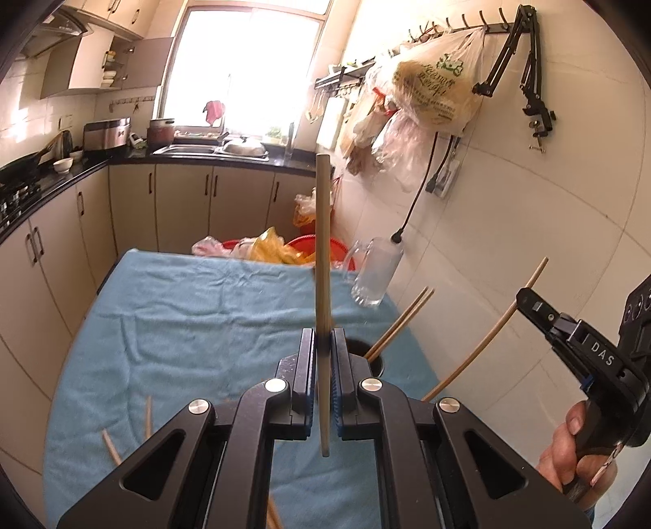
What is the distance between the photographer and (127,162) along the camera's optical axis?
1.04m

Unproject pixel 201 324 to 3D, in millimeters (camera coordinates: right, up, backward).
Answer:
(-225, -98, -416)

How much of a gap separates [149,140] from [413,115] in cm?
171.3

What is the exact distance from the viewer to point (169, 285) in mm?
465

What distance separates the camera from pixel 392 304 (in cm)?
63.0

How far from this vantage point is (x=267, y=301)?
1.712ft

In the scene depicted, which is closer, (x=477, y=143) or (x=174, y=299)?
(x=174, y=299)

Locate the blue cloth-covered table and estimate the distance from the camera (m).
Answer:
[195,309], 0.440 m

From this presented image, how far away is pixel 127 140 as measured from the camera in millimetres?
1115

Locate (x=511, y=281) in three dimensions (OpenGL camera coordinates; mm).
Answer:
(395, -22, -418)

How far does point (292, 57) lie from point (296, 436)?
2.18m

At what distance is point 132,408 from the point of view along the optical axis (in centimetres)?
23.9

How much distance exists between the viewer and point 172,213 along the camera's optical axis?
4.301 ft

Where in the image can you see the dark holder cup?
(372, 359)

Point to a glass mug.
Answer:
[372,272]

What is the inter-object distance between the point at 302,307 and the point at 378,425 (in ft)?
1.56

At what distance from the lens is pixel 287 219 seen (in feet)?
5.06

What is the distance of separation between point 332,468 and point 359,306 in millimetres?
380

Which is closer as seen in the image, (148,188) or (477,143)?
(477,143)

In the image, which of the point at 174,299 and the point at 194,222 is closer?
the point at 174,299
